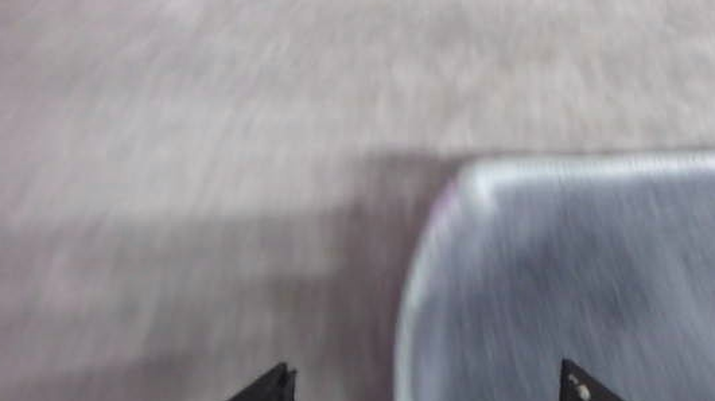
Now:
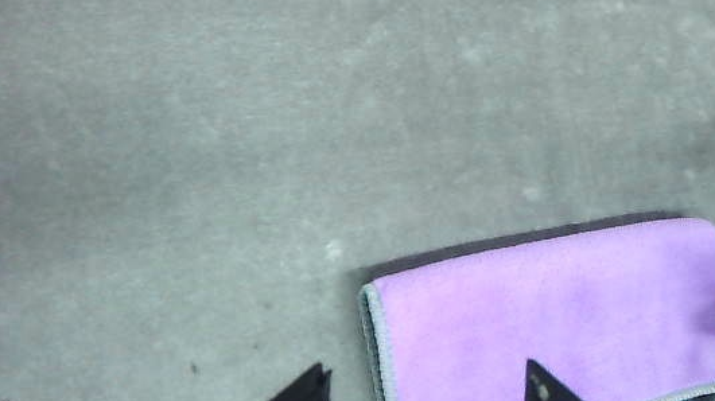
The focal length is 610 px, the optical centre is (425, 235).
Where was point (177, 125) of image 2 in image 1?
[52, 323]
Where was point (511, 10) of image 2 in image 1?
[663, 105]
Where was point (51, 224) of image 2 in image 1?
out of view
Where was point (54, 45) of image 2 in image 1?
out of view
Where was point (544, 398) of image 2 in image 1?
on the gripper
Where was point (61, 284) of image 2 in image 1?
out of view
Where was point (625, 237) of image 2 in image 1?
out of view
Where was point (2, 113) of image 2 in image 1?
out of view
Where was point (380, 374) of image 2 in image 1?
out of view
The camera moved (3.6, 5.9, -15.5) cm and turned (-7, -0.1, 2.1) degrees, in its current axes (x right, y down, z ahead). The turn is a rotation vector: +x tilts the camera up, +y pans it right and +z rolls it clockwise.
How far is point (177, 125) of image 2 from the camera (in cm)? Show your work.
In image 1: (52, 323)
Lens distortion: small
With the camera's turn undone = (52, 323) rotated by (7, 0.1, -2.1) degrees = (60, 261)
Shift in y = 261 - 125 = 136 px
Pixels from centre = 261 - 235 = 26 px
Depth = (focal length * move down - pixels from centre * move ahead) / shift = (610 * 5.9 - 26 * (-15.5)) / 136 = (3599 - (-403)) / 136 = 4002 / 136 = 29.4 cm
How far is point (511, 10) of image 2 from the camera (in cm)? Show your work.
In image 1: (663, 105)
Lens distortion: small
With the camera's turn undone = (663, 105) rotated by (7, 0.1, -2.1) degrees = (666, 15)
Shift in x = 666 - 511 = 155 px
Pixels from centre = 666 - 425 = 241 px
Depth = (focal length * move right - pixels from centre * move ahead) / shift = (610 * 3.6 - 241 * (-15.5)) / 155 = (2196 - (-3735.5)) / 155 = 5931.5 / 155 = 38.3 cm
